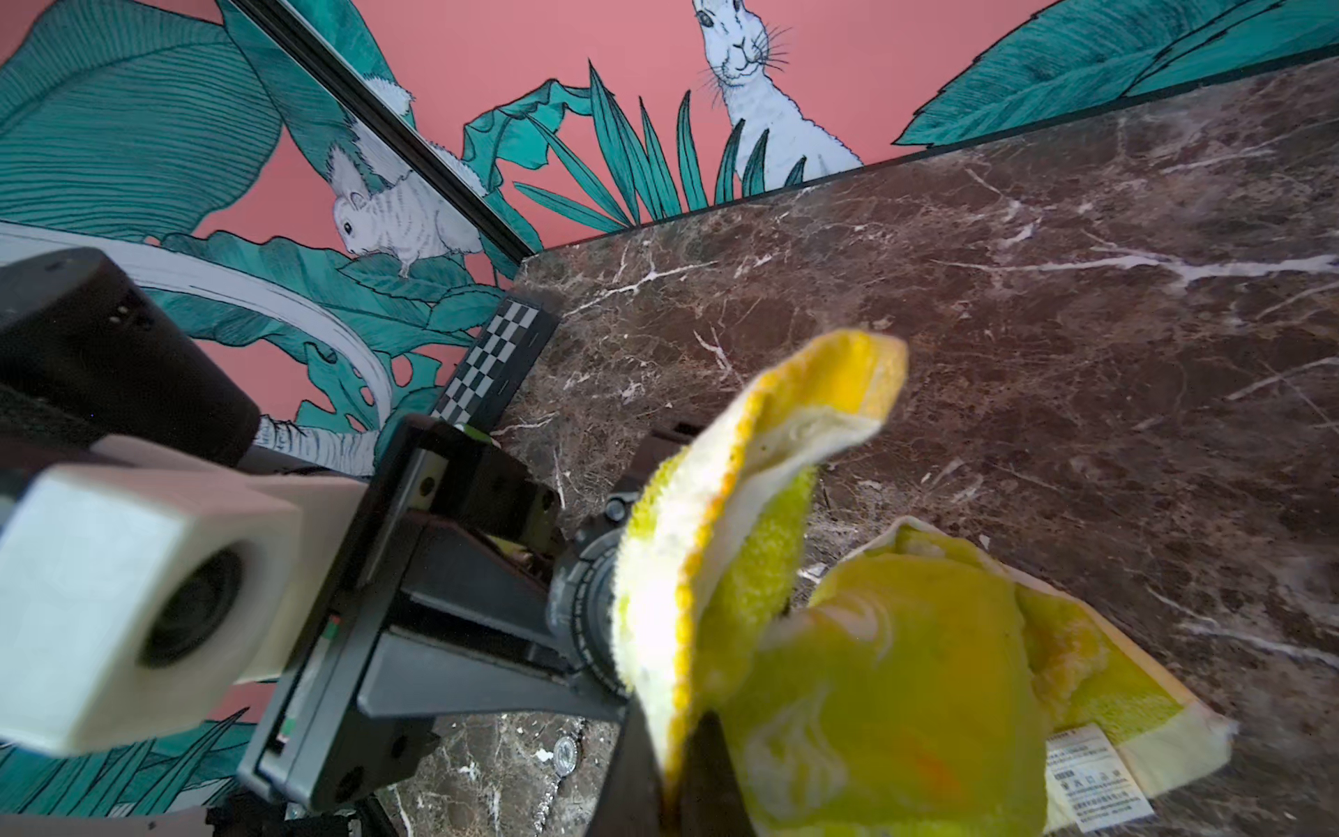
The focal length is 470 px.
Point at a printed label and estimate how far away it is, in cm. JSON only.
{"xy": [1100, 790], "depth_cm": 21.5}
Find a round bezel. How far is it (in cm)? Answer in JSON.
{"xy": [586, 616], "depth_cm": 10.7}
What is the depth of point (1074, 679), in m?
0.230
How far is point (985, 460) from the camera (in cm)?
30.1
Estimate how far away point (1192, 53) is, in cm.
33.7
